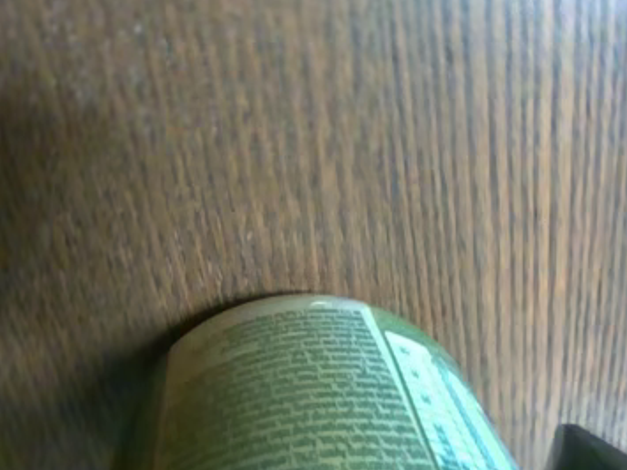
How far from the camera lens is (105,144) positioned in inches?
3.58

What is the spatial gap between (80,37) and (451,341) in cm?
8.3

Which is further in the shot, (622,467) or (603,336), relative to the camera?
(603,336)

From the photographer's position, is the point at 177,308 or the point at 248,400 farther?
the point at 177,308

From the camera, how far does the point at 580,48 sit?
0.306 feet

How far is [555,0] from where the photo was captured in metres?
0.09

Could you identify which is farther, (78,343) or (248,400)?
(78,343)

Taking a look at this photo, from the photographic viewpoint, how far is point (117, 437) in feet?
0.37

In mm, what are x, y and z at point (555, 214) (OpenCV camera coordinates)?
(42, -3, 103)

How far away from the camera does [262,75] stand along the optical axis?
0.09 meters

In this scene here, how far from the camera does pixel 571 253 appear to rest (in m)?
0.11

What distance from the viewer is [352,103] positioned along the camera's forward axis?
9.3 centimetres

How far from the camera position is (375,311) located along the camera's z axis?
0.318 feet

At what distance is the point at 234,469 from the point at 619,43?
8.6 centimetres

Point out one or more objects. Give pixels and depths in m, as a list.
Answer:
- green labelled can (315,433): 0.065 m

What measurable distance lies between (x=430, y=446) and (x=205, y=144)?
0.06 metres

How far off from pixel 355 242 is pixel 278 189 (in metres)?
0.02

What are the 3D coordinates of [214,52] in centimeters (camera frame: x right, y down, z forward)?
(-1.5, -2.8, 8.8)
